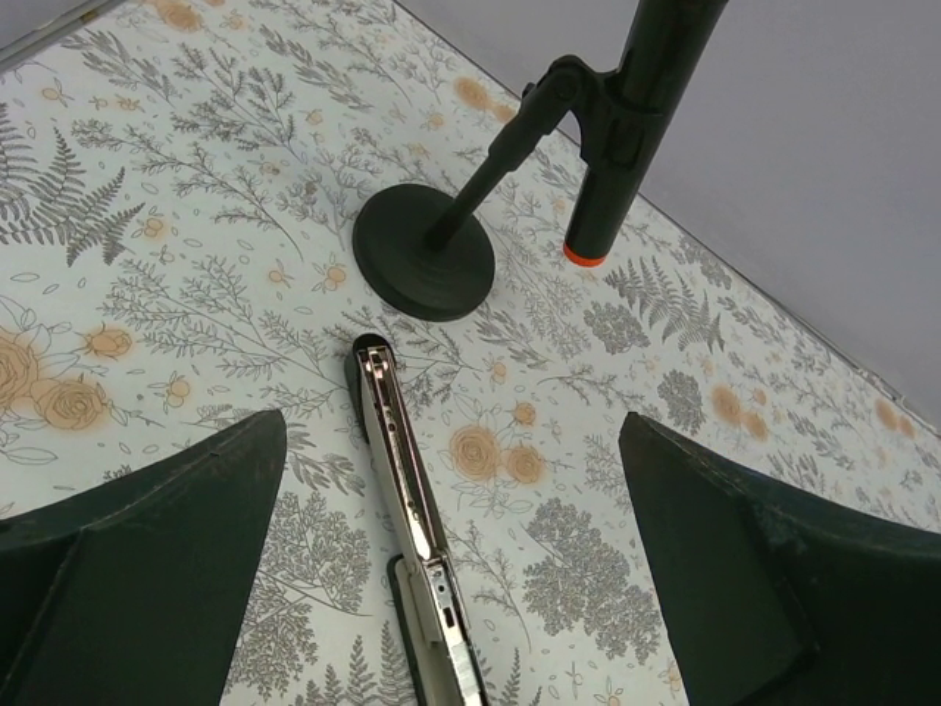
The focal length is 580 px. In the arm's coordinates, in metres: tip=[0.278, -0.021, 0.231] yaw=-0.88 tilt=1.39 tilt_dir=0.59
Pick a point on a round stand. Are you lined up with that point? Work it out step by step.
Round stand: pixel (435, 286)
Going straight down, the gripper lands at: (267, 549)
Error right in the image ≈ 0.087 m
Error up in the image ≈ 0.190 m
Image right, in the arm's axes = (cos(yaw), sin(yaw)) = (cos(-0.88), sin(-0.88)) = (0.637, -0.771)
Image up, in the arm's axes = (-sin(yaw), cos(yaw)) = (0.771, 0.637)
Move = error right × image right + error up × image up = 0.087 × (0.637, -0.771) + 0.190 × (0.771, 0.637) = (0.202, 0.054) m
New position = tip + move = (0.278, -0.021) + (0.202, 0.054) = (0.480, 0.033) m
Length of the move = √(0.202² + 0.054²) = 0.209 m
Lined up (within 0.02 m)? 0.209 ≥ 0.02, so no
